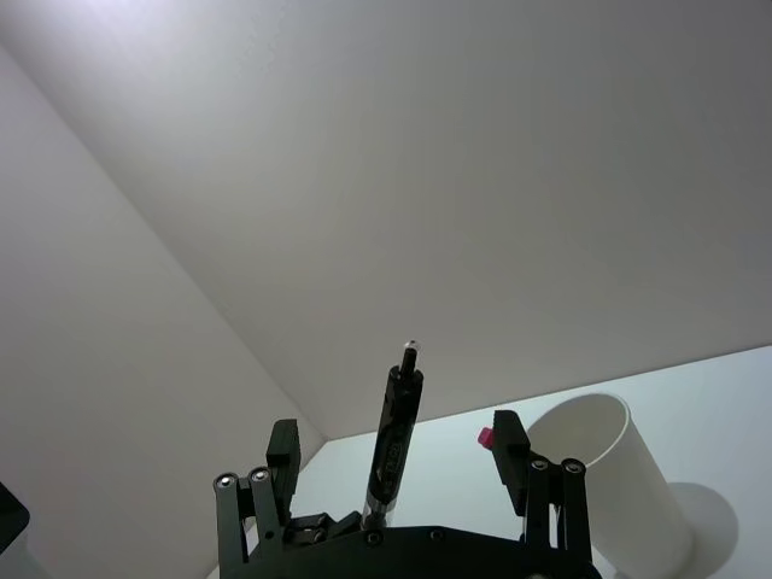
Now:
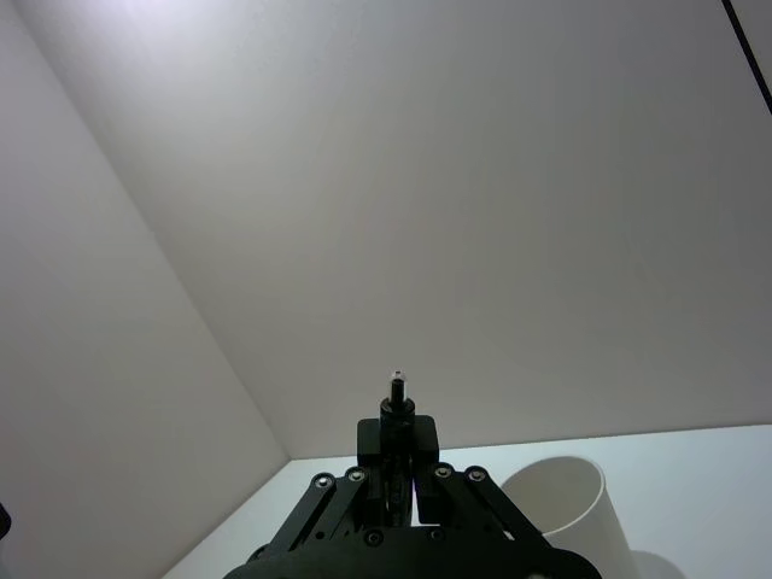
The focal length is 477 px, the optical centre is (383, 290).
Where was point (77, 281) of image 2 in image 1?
[92, 291]
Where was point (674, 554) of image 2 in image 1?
[712, 479]
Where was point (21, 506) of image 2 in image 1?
[72, 510]
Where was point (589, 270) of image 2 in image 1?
[594, 206]
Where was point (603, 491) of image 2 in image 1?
[630, 424]
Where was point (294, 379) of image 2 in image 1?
[316, 360]
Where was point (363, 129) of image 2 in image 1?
[346, 96]
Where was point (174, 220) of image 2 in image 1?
[176, 218]
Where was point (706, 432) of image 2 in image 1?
[735, 356]
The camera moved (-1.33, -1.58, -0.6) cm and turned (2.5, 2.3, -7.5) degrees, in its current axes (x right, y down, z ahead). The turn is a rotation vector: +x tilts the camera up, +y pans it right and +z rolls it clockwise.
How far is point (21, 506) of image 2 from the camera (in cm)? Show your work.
In image 1: (72, 510)
Lens distortion: small
Corrected for the turn = (72, 510) rotated by (-2.5, -2.3, 7.5) degrees = (8, 496)
Disparity in x = 8 - 21 = -13 px
Pixels from centre = 8 - 383 = -375 px
Depth = (focal length × move right - pixels from centre × move ahead) / disparity = (477 × (-1.33) - (-375) × (-0.6)) / (-13) = (-634.41 - 225) / (-13) = -859.41 / (-13) = 66.1 cm
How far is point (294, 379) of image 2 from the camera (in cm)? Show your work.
In image 1: (316, 360)
Lens distortion: small
Corrected for the turn = (316, 360) rotated by (-2.5, -2.3, 7.5) degrees = (286, 371)
Disparity in x = 286 - 294 = -8 px, too small to triangulate
Estimated depth ≈ 86.4 cm
